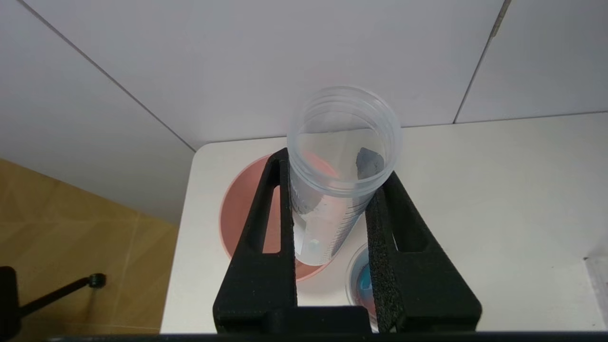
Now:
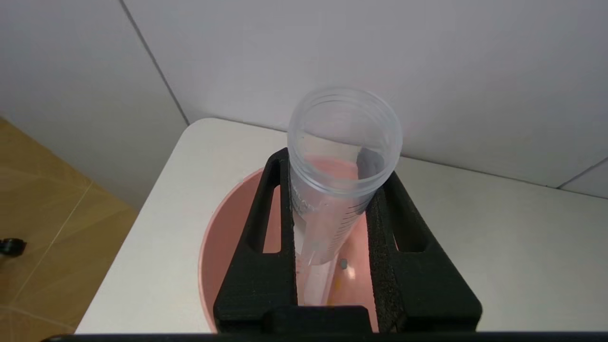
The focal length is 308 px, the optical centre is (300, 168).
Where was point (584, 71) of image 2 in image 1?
[404, 60]
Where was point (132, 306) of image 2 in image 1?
[193, 275]
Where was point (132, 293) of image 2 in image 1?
[190, 268]
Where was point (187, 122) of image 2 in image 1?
[193, 150]
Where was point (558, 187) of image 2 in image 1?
[453, 122]
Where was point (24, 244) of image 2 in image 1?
[105, 276]
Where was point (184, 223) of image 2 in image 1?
[210, 218]
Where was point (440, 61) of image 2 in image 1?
[324, 76]
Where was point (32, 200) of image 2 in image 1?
[97, 240]
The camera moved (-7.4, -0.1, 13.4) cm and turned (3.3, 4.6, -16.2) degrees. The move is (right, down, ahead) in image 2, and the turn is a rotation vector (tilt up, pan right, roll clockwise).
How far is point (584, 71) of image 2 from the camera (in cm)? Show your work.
Same point in image 1: (404, 60)
Lens distortion: small
Corrected for the turn = (404, 60) rotated by (-3.3, -4.6, 16.2) degrees = (398, 110)
Parallax in x = 398 - 584 = -186 px
Pixels from centre = 398 - 300 = 98 px
Depth = (focal length · move right - pixels from centre · move ahead) / parallax = (308 · (-7.4) - 98 · 13.4) / (-186) = (-2279.2 - 1313.2) / (-186) = -3592.4 / (-186) = 19.3 cm
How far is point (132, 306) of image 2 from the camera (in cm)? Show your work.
Same point in image 1: (193, 275)
Lens distortion: small
Corrected for the turn = (193, 275) rotated by (-3.3, -4.6, 16.2) degrees = (132, 259)
Parallax in y = 259 - 306 = -47 px
Pixels from centre = 259 - 168 = 91 px
Depth = (focal length · move down - pixels from centre · move ahead) / parallax = (308 · (-0.1) - 91 · 13.4) / (-47) = (-30.8 - 1219.4) / (-47) = -1250.2 / (-47) = 26.6 cm
